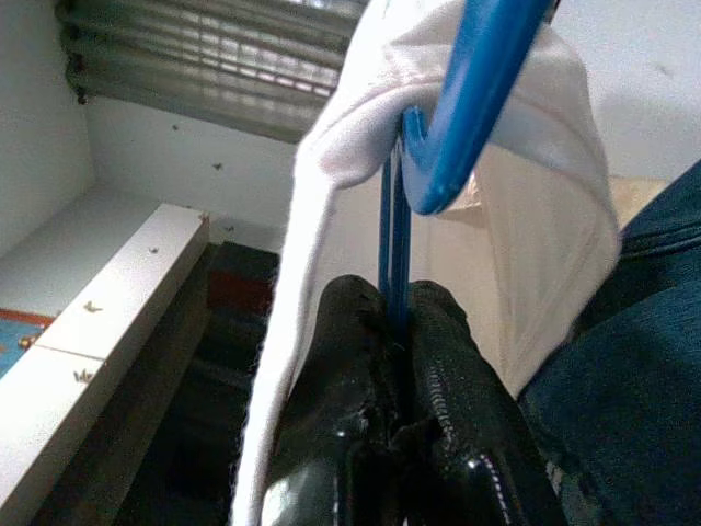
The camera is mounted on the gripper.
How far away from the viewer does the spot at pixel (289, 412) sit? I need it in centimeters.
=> Close to 6.2 cm.
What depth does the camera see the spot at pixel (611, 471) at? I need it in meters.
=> Somewhere near 0.144 m.
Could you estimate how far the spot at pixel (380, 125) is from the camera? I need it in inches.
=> 3.0 in.
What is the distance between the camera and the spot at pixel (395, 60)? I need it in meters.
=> Depth: 0.081 m.
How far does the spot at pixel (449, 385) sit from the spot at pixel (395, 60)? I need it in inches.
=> Roughly 2.3 in in a straight line.
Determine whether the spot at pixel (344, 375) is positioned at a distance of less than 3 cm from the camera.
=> No
